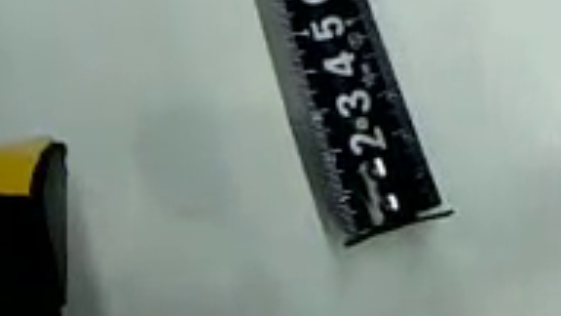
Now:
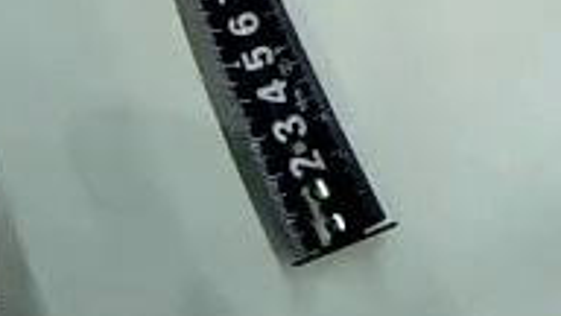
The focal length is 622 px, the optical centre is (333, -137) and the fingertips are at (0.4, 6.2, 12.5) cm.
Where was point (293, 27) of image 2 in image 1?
[366, 0]
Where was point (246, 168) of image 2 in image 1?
[305, 141]
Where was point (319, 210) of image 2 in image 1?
[374, 190]
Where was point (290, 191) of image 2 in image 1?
[348, 168]
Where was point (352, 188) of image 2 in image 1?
[410, 170]
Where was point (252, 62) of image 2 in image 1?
[321, 32]
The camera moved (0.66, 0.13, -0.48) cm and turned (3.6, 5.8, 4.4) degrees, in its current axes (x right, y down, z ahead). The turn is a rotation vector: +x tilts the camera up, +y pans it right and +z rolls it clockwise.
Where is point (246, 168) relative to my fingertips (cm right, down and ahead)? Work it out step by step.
Match in image 1: (305, 141)
Lens distortion: too large to triangulate
Estimated depth ≈ 14.9 cm
Right of the camera ≈ -2.3 cm
Down from the camera ≈ 8.0 cm
Offset = (right, down, depth) - fingertips = (-2.3, 8.0, 14.9) - (0.4, 6.2, 12.5) = (-2.7, 1.8, 2.4) cm
Is that point where the fingertips would close? no
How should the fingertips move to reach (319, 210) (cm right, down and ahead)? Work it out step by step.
Match in image 1: (374, 190)
Lens distortion: too large to triangulate
Estimated depth ≈ 12.9 cm
Right of the camera ≈ -0.3 cm
Down from the camera ≈ 8.1 cm
Offset = (right, down, depth) - fingertips = (-0.3, 8.1, 12.9) - (0.4, 6.2, 12.5) = (-0.7, 1.9, 0.4) cm
Is that point where the fingertips would close? no
